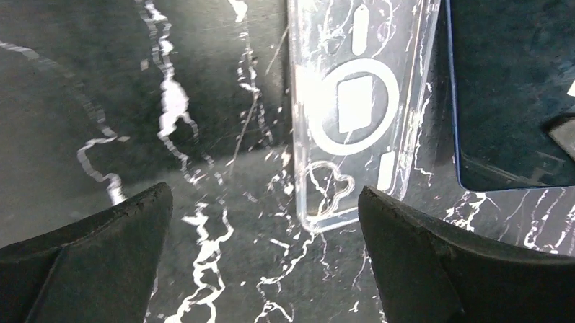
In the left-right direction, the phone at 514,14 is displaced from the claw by 4.9 inches to the right.
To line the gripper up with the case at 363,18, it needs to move 1.9 inches to the right.
